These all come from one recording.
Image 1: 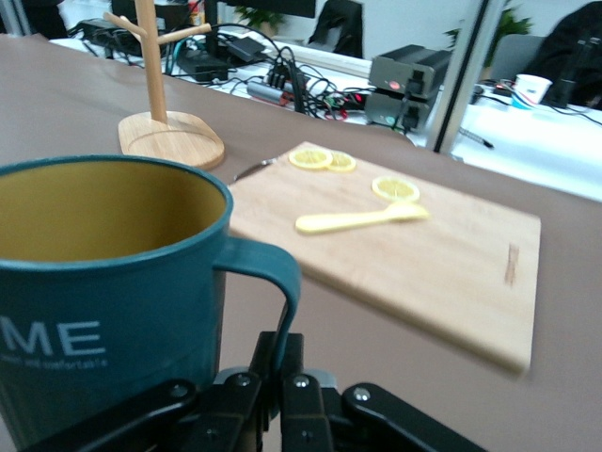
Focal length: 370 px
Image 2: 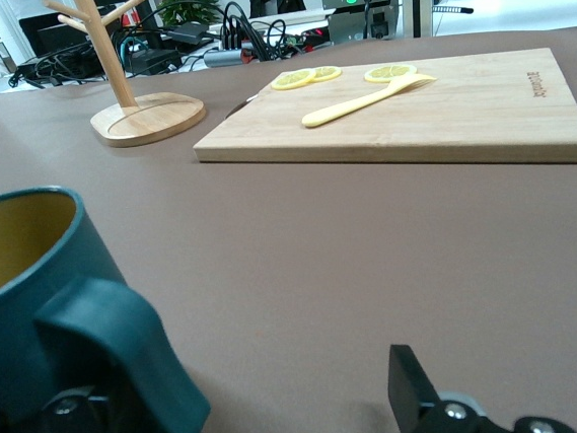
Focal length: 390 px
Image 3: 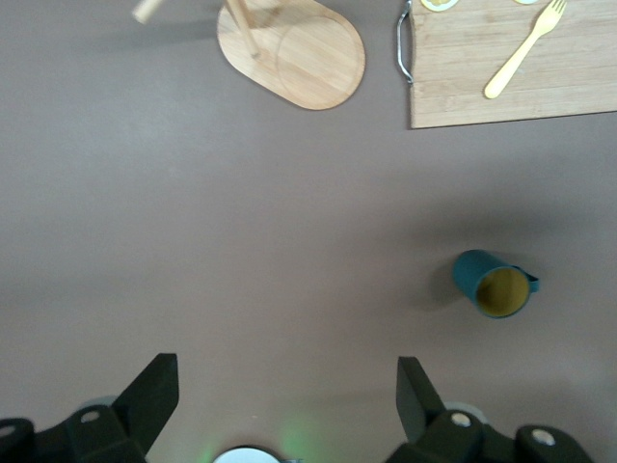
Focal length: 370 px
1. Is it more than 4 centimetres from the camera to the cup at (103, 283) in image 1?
yes
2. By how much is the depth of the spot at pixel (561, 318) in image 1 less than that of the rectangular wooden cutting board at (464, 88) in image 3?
22.0 centimetres
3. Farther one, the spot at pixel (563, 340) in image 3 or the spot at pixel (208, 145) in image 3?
the spot at pixel (563, 340) in image 3
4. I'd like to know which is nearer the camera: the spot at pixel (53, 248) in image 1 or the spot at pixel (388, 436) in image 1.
the spot at pixel (388, 436) in image 1
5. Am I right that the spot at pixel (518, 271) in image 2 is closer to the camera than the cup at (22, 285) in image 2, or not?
no
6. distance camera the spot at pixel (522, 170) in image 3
around 59.3 centimetres
